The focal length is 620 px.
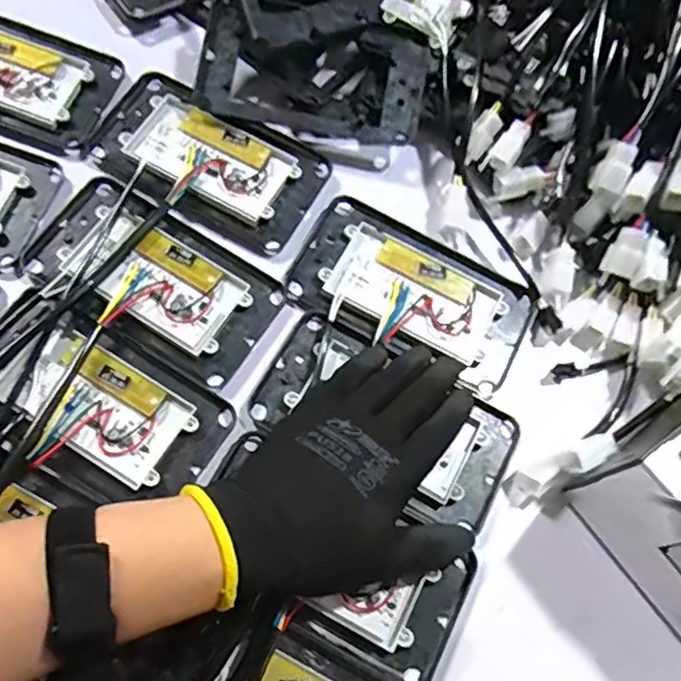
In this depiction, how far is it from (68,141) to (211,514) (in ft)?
0.979

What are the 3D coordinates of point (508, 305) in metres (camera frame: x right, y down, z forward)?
(0.111, -0.021, 0.441)

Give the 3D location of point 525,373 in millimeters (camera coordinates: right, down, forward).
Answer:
(120, 24, 427)

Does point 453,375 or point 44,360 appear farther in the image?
point 453,375

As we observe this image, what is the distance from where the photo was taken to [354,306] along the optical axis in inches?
16.30

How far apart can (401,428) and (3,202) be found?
29.5 centimetres

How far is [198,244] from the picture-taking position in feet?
1.382

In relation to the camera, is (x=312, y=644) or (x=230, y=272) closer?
(x=312, y=644)

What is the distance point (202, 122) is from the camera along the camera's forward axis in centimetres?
45.8

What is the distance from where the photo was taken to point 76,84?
0.451m

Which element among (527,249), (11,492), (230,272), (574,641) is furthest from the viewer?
(527,249)

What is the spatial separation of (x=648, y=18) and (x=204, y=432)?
40.0cm

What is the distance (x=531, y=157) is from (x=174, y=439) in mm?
329

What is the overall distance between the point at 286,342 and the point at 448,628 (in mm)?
197

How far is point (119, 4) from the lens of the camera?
48.8cm

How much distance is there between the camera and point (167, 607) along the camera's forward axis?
0.259 metres

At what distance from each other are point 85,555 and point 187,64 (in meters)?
0.382

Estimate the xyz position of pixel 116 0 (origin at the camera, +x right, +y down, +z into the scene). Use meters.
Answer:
(-0.171, -0.254, 0.488)

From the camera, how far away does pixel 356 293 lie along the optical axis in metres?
0.418

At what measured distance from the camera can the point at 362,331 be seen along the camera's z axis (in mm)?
410

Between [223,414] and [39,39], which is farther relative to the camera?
[39,39]

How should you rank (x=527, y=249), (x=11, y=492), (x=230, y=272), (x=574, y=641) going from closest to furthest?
(x=11, y=492) → (x=574, y=641) → (x=230, y=272) → (x=527, y=249)

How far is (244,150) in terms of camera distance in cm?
45.3
